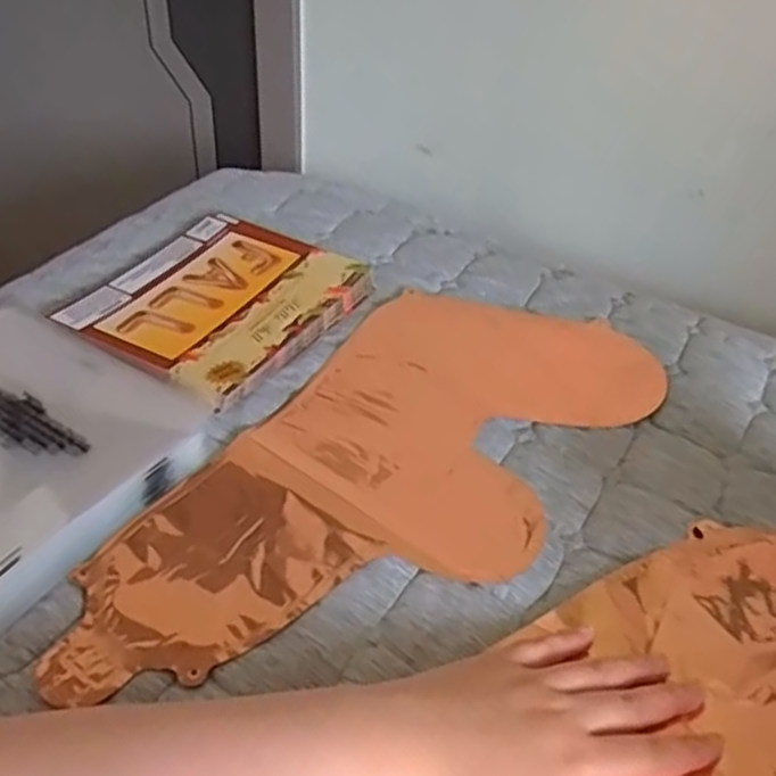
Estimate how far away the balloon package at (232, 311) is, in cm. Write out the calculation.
Edge pixels: (51, 317), (371, 286)
Actual span ≈ 25.6 cm
Apparent span = √((371 - 51)² + (317 - 286)²) = 321 px
Focal length ≈ 790 px
Distance from the camera = focal length × actual span / apparent span = 790 × 25.6 / 321 = 63.0 cm
